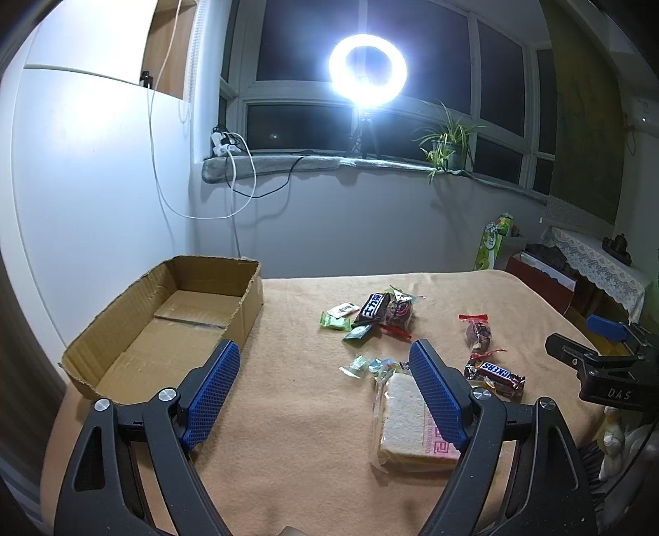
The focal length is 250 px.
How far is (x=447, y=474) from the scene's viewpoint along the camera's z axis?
14.7 cm

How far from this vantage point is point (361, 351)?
0.955ft

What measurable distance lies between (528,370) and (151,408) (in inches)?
15.28

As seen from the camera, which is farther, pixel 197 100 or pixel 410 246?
pixel 410 246

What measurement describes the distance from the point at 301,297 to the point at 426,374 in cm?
30.4

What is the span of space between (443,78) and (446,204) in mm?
1206

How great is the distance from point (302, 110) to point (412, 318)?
1.403 metres

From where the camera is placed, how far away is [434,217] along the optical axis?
85.6 centimetres

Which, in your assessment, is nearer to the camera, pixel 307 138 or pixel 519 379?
pixel 519 379

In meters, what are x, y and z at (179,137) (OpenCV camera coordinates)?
(-0.398, -0.375, 0.539)

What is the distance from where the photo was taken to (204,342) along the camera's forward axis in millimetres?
280

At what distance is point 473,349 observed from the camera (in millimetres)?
277

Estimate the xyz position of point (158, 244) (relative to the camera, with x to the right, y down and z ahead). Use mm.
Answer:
(-386, -68, 494)

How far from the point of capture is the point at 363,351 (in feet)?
0.962

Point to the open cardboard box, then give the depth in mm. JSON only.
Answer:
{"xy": [172, 321], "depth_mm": 304}

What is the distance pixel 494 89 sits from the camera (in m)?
1.220

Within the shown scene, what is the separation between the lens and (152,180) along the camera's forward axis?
1.442 ft

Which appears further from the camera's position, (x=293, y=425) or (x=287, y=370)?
(x=287, y=370)
